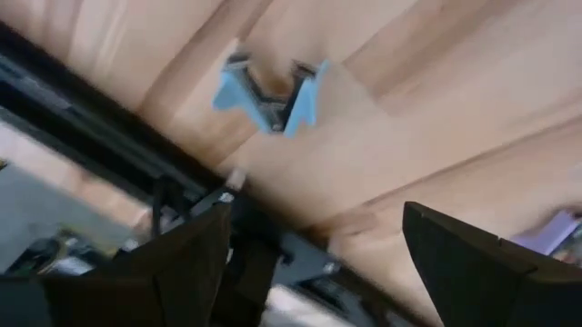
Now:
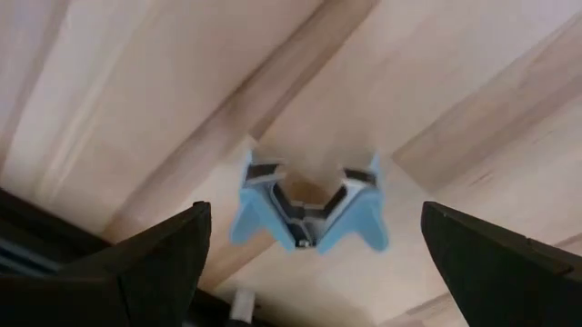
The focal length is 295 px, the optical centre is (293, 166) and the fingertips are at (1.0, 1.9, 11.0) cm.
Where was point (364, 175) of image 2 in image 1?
[308, 68]
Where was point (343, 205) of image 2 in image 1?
[295, 93]
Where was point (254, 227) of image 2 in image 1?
[232, 103]
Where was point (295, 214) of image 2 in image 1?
[265, 100]
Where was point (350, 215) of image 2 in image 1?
[299, 101]
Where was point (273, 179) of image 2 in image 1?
[244, 64]
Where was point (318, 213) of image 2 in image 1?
[282, 100]
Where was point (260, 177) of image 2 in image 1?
[235, 63]
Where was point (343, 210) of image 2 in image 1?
[295, 96]
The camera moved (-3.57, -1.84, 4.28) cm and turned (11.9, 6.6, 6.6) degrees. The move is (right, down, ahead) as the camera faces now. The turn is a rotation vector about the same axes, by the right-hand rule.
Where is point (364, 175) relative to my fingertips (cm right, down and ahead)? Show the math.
Match in image 1: (308, 68)
Lens distortion: small
With the camera's turn undone = (308, 68) rotated by (-11.9, -6.6, -6.6) degrees = (267, 133)
Shift in x = 267 - 364 = -97 px
Pixels from centre = 267 - 293 = -26 px
Depth = (focal length * move right - pixels from centre * move ahead) / shift = (295 * (-3.57) - (-26) * 4.28) / (-97) = (-1053.15 - (-111.28)) / (-97) = -941.87 / (-97) = 9.7 cm
Right of the camera = (x - centre x) * depth / focal length = (364 - 293) * 9.7 / 295 = 2.3 cm
Down from the camera = (y - centre y) * depth / focal length = (175 - 166) * 9.7 / 295 = 0.3 cm
From the fingertips = (right, down, depth) - fingertips = (2.3, 0.3, 9.7) - (1.0, 1.9, 11.0) = (1.3, -1.6, -1.3) cm
Would closing now pinch that exact spot? no
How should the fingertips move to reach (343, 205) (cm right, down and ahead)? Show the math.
Match in image 1: (295, 93)
Lens distortion: small
With the camera's turn undone = (295, 93) rotated by (-11.9, -6.6, -6.6) degrees = (257, 158)
Shift in x = 257 - 343 = -86 px
Pixels from centre = 257 - 293 = -36 px
Depth = (focal length * move right - pixels from centre * move ahead) / shift = (295 * (-3.57) - (-36) * 4.28) / (-86) = (-1053.15 - (-154.08)) / (-86) = -899.07 / (-86) = 10.5 cm
Right of the camera = (x - centre x) * depth / focal length = (343 - 293) * 10.5 / 295 = 1.8 cm
Down from the camera = (y - centre y) * depth / focal length = (205 - 166) * 10.5 / 295 = 1.4 cm
From the fingertips = (right, down, depth) - fingertips = (1.8, 1.4, 10.5) - (1.0, 1.9, 11.0) = (0.8, -0.5, -0.5) cm
Would closing now pinch that exact spot? yes
